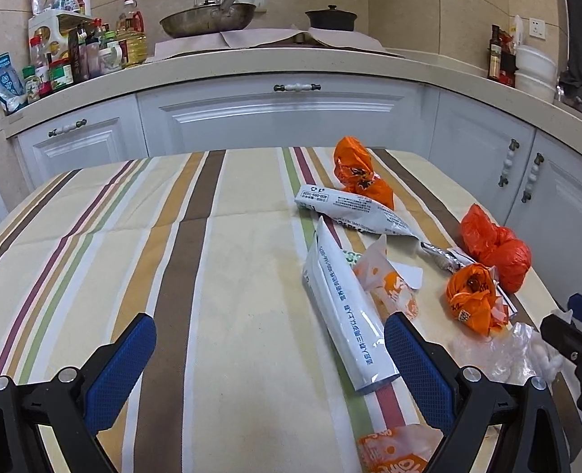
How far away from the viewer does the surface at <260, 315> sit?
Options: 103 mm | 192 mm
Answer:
192 mm
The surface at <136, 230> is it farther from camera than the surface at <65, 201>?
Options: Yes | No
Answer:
No
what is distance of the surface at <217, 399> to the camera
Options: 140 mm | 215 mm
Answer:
140 mm
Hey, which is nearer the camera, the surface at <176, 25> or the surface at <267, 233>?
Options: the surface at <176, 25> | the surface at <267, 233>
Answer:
the surface at <267, 233>
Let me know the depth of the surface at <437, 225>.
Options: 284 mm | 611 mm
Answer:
284 mm
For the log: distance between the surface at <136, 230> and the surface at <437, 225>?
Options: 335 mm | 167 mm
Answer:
335 mm
